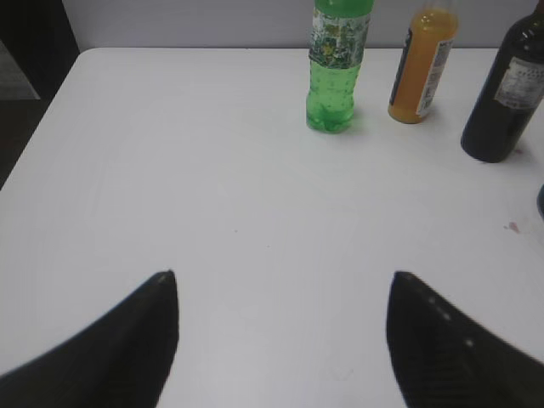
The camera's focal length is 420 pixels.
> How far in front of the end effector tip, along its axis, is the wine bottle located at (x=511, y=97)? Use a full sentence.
Along where the gripper points, the separation between its tips and the wine bottle located at (x=511, y=97) is 335 millimeters.
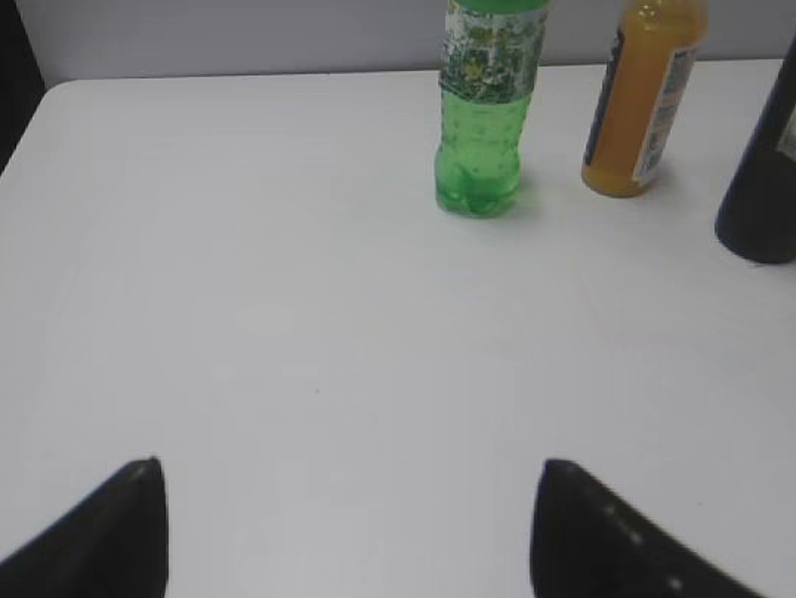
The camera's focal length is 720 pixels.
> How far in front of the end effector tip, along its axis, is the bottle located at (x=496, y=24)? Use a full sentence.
Along where the gripper points, the separation between its tips and the bottle located at (x=496, y=24) is 362 millimeters.
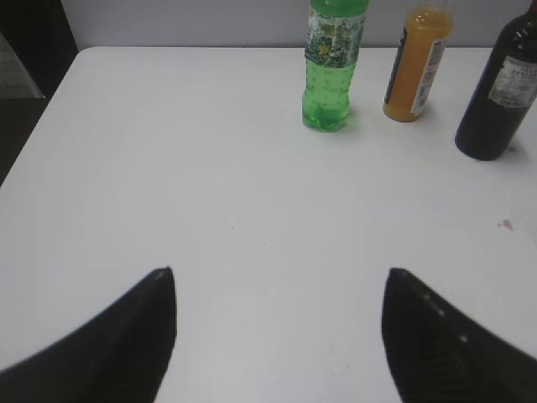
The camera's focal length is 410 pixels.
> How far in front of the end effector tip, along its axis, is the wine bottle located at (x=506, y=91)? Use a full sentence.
Along where the gripper points, the separation between its tips and the wine bottle located at (x=506, y=91) is 332 millimeters.
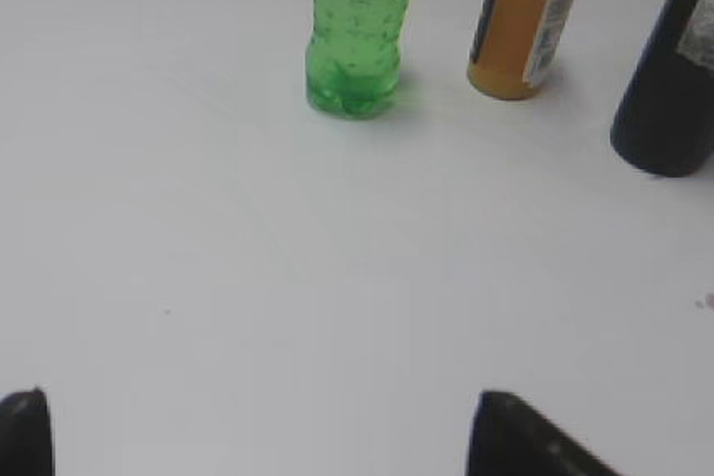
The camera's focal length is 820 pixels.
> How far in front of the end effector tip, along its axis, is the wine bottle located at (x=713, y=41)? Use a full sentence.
Along where the gripper points, the separation between its tips and the wine bottle located at (x=713, y=41) is 333 millimeters.
